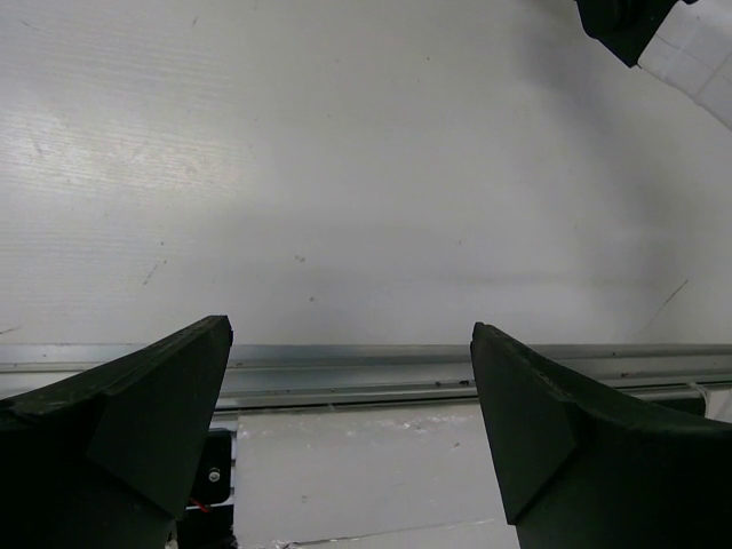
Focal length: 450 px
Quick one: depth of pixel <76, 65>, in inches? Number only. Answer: 13.4
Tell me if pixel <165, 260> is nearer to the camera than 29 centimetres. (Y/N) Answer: N
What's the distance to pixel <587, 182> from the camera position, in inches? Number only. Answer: 19.5
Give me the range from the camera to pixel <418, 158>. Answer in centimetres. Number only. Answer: 43.3
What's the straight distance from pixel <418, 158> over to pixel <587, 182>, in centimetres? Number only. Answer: 20.5
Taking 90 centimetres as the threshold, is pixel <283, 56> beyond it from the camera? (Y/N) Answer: N
